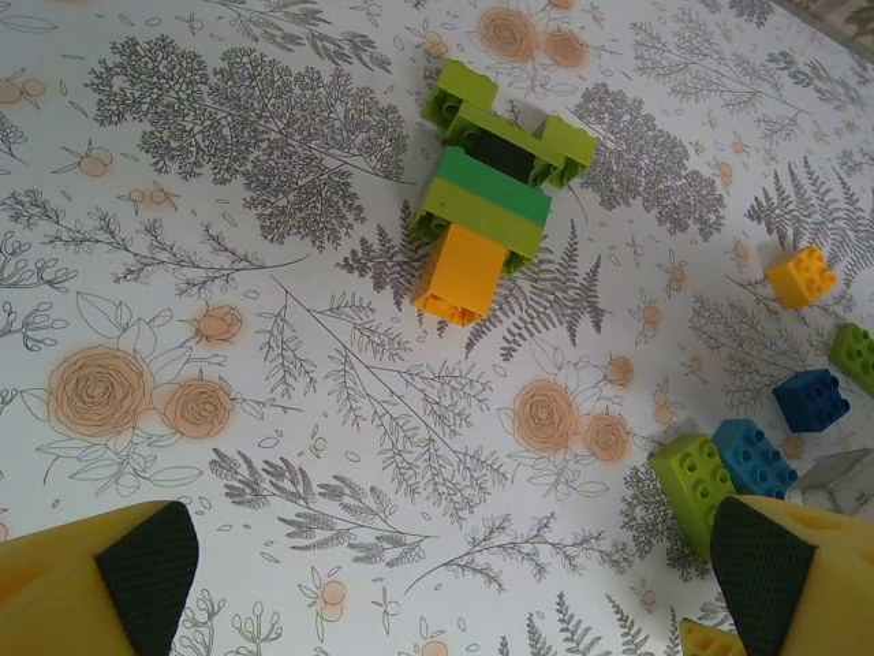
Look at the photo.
from the camera's view, the carrot is, relative to the darker blue brick at (813, 399), on the left.
With respect to the carrot, the small orange brick at (800, 278) is positioned to the right in the frame.
In image terms, the vertical direction the small orange brick at (800, 278) must move to reach the darker blue brick at (813, 399) is down.
